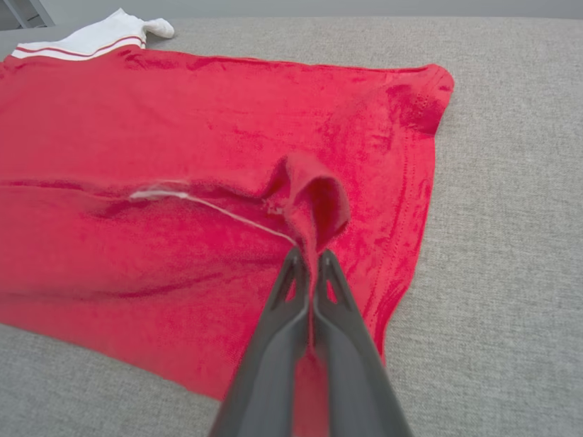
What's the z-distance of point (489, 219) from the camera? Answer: around 0.18m
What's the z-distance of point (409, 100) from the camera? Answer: around 0.21m
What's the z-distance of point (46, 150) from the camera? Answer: around 0.26m
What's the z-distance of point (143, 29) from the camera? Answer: around 0.34m
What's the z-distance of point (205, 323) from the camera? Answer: around 0.16m
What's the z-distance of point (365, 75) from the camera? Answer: around 0.25m
